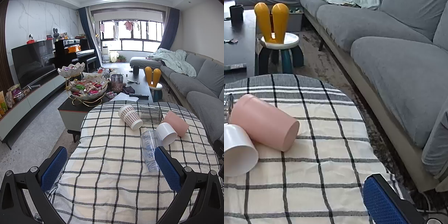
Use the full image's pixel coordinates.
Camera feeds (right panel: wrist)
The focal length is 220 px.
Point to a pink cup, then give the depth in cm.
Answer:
(264, 125), 34.9 cm

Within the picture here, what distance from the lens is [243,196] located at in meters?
0.300

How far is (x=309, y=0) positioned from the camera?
1.920 meters

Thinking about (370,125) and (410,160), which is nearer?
(410,160)

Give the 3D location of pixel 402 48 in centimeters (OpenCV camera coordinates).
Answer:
(34.9, -30.7, 106.8)

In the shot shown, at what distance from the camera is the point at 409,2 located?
151.4 centimetres

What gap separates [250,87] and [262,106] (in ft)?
0.585

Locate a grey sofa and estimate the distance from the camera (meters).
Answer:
(430, 51), 1.121 meters

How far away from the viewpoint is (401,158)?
85.7 cm

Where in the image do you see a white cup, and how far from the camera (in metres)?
(234, 149), 0.293 metres

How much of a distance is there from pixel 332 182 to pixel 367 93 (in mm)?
824

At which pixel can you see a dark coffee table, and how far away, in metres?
(230,32), 1.080 metres

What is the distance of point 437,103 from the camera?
0.716m

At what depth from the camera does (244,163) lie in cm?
32.1

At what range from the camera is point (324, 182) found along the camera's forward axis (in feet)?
1.137

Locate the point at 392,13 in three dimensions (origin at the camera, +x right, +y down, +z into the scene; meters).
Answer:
(0.502, -0.782, 1.682)

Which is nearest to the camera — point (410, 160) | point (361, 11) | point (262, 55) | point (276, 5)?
point (410, 160)

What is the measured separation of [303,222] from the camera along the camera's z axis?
0.287 m

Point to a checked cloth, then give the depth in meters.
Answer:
(303, 207), 0.306 meters

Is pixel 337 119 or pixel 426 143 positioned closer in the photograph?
pixel 337 119

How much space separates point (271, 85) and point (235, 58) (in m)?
0.404

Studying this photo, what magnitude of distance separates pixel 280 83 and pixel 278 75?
0.141ft
